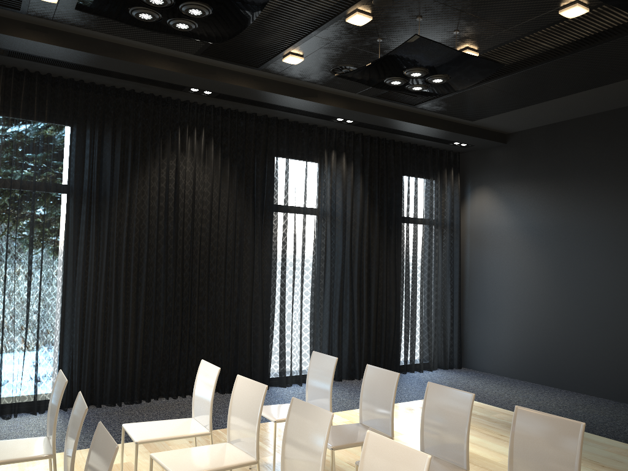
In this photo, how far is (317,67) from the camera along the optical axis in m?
5.75

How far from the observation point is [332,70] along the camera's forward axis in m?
5.83

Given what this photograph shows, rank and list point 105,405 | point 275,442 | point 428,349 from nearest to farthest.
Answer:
point 275,442
point 105,405
point 428,349

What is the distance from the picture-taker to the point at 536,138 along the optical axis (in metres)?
7.87

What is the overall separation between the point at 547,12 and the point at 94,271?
4.92 meters

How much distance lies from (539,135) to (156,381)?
614cm

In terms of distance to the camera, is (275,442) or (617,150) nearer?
(275,442)

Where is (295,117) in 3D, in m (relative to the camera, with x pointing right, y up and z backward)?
(-0.25, 1.55, -7.14)

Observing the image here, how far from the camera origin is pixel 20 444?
10.6ft

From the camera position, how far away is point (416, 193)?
27.0 feet

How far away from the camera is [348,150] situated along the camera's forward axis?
765cm

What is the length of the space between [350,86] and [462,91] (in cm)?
132

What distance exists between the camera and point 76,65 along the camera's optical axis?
557 centimetres

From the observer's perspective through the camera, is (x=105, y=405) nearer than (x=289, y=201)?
Yes

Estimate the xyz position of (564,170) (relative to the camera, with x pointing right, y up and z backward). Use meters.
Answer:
(3.44, 0.90, -7.48)

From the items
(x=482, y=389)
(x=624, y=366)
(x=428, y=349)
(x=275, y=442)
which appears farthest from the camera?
(x=428, y=349)

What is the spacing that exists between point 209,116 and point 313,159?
1502mm

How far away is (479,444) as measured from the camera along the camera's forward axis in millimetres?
4898

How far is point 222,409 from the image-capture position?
5.88 m

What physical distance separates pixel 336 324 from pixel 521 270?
2875 mm

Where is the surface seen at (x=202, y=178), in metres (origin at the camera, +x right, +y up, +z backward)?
(-1.32, 0.67, -6.40)

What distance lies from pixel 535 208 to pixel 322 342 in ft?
11.9
